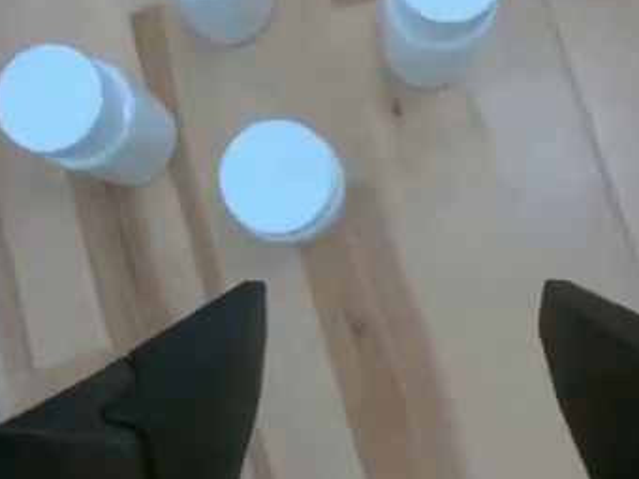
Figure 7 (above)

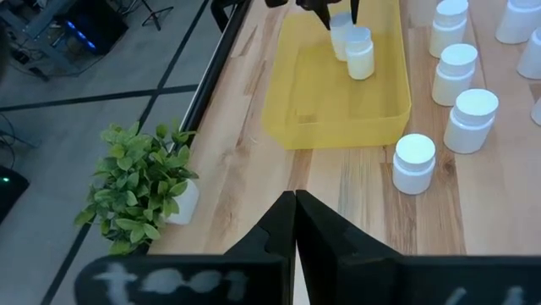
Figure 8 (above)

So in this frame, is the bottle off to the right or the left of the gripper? right
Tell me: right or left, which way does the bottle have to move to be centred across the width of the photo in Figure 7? right
